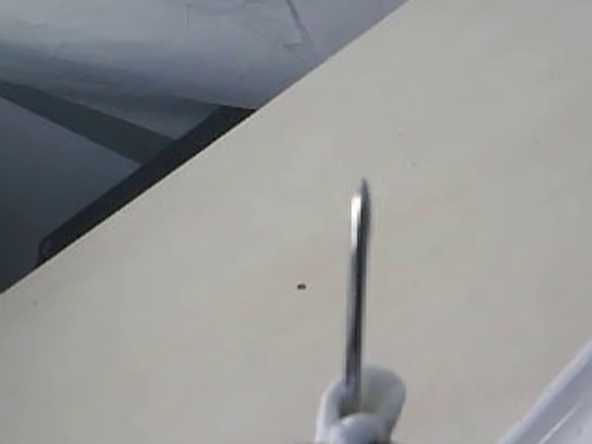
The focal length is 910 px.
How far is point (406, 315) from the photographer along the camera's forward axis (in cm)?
48.5

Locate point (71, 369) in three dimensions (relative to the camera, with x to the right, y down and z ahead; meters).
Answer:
(-0.191, 0.126, 0.785)

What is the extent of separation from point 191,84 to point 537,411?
0.640 meters

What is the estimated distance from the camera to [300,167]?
63.6cm

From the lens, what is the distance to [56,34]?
0.888m

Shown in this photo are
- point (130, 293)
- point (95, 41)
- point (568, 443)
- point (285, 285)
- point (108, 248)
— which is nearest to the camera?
point (568, 443)

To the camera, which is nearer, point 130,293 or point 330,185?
point 330,185

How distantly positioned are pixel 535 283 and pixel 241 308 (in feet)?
0.808

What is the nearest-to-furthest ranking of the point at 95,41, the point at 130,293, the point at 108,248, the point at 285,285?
the point at 285,285
the point at 130,293
the point at 108,248
the point at 95,41

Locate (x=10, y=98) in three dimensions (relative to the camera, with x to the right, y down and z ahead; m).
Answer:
(-0.378, -0.162, 1.255)

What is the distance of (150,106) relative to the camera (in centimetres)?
122.9

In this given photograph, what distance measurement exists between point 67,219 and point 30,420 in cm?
74.3

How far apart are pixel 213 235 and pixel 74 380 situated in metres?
0.192

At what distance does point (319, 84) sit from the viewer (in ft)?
2.174

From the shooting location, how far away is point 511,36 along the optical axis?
0.515 meters

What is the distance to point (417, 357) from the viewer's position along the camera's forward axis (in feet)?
1.527

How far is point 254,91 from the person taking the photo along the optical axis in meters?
0.938

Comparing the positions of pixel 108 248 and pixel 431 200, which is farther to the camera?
pixel 108 248

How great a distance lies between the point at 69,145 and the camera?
1.338 m

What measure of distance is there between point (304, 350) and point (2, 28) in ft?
1.676

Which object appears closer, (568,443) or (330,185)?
(568,443)

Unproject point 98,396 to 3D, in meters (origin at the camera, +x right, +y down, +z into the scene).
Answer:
(-0.155, 0.138, 0.724)

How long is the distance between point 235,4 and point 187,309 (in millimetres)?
303
